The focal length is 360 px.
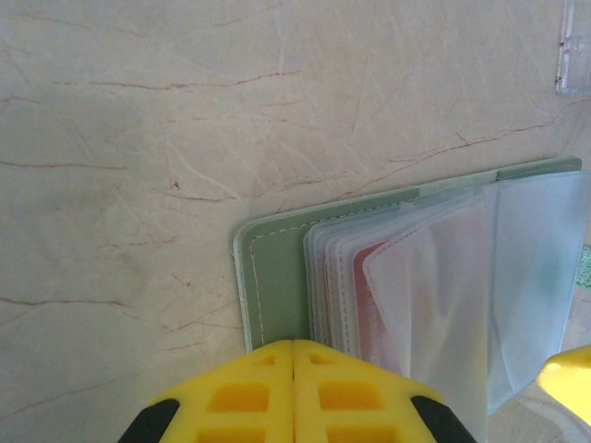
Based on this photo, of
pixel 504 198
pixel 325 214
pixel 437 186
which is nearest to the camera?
pixel 325 214

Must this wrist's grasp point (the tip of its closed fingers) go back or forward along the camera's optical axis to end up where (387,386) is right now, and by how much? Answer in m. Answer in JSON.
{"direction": "back", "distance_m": 0.026}

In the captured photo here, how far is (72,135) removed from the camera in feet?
0.21

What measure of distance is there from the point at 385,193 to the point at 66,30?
0.08m

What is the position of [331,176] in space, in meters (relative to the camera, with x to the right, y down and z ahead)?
(0.011, -0.012, 0.095)

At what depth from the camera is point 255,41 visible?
79 mm

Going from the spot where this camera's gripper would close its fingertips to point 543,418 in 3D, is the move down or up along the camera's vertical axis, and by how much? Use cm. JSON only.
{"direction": "down", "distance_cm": 7.2}

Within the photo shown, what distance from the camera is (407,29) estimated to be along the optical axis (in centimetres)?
10.1

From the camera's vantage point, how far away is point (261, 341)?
9.1 cm

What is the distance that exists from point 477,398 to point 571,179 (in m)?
0.10

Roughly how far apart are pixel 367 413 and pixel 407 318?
5.5 cm

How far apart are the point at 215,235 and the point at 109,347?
3.1 centimetres

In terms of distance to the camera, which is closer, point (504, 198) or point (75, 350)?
point (75, 350)

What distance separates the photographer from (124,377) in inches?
2.97

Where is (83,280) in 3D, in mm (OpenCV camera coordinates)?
(-39, 11, 69)

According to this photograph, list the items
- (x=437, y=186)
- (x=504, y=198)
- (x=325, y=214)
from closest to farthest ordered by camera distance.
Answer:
1. (x=325, y=214)
2. (x=437, y=186)
3. (x=504, y=198)

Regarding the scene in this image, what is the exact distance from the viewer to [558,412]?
0.680 feet

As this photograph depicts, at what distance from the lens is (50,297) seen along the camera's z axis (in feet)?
0.22

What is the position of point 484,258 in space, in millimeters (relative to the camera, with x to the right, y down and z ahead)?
(73, 14, 136)

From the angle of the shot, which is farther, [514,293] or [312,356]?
[514,293]

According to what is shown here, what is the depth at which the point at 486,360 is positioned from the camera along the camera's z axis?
0.14 m

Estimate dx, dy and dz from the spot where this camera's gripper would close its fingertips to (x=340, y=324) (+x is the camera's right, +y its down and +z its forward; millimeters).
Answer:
(12, -8, 2)

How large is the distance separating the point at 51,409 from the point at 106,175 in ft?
0.15

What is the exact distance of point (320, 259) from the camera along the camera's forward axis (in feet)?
0.30

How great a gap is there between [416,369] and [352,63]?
94 millimetres

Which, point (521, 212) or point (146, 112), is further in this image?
point (521, 212)

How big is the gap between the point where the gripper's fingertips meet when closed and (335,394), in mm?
24
